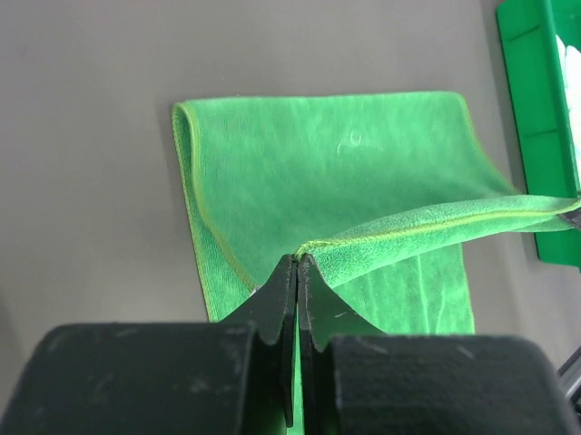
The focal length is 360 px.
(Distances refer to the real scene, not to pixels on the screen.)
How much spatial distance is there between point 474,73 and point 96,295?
455 mm

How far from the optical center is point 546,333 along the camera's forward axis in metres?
0.488

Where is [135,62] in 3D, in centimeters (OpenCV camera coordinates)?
(-10.5, -10.3, 23.2)

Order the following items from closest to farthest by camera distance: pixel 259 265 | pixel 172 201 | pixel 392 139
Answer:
pixel 172 201, pixel 259 265, pixel 392 139

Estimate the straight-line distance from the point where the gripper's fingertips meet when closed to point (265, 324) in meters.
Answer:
0.072

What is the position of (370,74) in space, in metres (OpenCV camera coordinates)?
(0.072, -0.137, 0.338)

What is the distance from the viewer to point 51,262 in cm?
20.5

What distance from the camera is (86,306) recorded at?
0.213 m

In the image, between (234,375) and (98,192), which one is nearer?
(234,375)

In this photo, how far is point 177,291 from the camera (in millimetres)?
241

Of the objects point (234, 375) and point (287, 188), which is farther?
point (287, 188)

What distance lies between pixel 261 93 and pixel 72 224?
0.534 feet

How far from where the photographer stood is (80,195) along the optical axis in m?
0.214

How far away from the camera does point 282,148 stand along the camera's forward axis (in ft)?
0.926

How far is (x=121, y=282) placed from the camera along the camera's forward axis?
22.3cm

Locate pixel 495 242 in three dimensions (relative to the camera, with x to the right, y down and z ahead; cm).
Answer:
(24.6, 3.0, 43.3)

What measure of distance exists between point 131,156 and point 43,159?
0.048m

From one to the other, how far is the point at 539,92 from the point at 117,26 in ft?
1.522

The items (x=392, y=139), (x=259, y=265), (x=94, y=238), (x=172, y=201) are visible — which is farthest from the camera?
(x=392, y=139)

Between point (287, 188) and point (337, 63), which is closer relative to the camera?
point (287, 188)

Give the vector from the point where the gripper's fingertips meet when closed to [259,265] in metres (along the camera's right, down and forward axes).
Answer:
(-0.027, 0.016, 0.113)

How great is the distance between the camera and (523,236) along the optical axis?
0.465 meters

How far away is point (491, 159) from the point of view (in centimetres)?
43.4

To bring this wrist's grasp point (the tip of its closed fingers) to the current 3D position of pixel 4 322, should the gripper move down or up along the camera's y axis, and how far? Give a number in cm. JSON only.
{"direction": "down", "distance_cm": 3.8}

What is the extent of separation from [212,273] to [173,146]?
93 mm

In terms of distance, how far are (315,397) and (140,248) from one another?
0.201 m

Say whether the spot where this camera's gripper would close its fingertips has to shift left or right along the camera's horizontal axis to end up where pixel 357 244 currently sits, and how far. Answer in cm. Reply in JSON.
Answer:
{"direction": "right", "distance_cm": 2.8}
